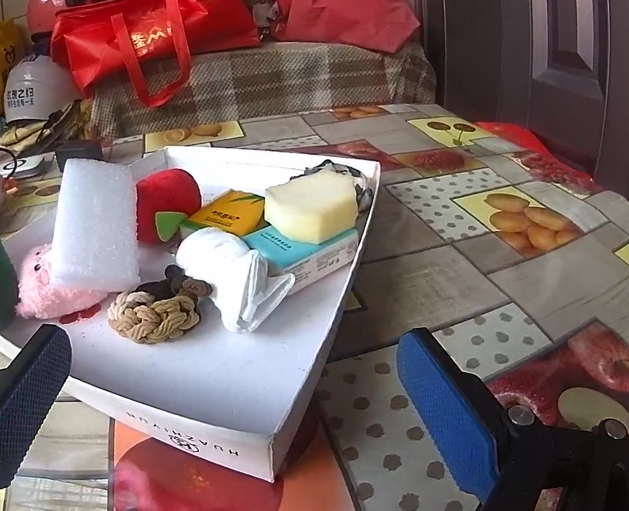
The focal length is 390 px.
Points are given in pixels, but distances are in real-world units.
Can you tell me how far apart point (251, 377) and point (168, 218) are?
0.14m

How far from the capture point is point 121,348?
212 millimetres

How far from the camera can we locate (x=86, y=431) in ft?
0.54

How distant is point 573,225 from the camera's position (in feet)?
1.13

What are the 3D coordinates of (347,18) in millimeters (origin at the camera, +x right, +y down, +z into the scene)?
(86, -462, 684)

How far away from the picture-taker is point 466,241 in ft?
1.09

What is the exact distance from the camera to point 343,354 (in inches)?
8.83

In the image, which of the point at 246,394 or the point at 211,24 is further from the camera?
the point at 211,24

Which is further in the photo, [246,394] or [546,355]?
[546,355]

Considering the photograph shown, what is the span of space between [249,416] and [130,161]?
461mm

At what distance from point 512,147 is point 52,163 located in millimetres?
722

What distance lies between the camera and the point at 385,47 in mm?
708

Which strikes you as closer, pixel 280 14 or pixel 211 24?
pixel 211 24

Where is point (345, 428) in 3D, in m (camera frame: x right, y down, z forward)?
(0.018, 0.084, 0.182)

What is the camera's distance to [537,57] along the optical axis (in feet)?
2.33

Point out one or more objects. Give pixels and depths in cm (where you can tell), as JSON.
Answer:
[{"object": "white foam block", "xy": [95, 228], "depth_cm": 21.4}, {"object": "white tray", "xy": [213, 381], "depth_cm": 19.8}, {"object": "teal box", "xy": [302, 250], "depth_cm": 25.8}, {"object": "braided rope knot", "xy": [152, 314]}, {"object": "rolled white cloth", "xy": [232, 273], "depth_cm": 22.3}, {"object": "yellow sponge block", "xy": [309, 205], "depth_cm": 26.2}]

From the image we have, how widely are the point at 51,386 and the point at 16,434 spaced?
22 millimetres

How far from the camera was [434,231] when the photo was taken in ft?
1.14
